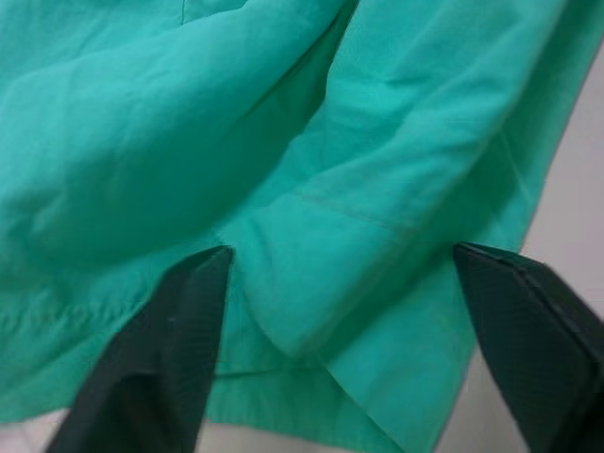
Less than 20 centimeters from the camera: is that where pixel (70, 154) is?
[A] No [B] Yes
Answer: [B]
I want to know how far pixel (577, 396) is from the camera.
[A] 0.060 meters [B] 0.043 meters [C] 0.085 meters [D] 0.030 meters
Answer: [A]
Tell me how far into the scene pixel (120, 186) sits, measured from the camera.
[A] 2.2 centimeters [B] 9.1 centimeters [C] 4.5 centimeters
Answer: [B]
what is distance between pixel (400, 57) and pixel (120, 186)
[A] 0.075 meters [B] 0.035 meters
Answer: [A]
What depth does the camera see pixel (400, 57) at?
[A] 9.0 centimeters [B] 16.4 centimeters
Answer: [A]
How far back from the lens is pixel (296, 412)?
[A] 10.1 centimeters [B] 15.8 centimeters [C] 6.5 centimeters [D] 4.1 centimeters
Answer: [A]
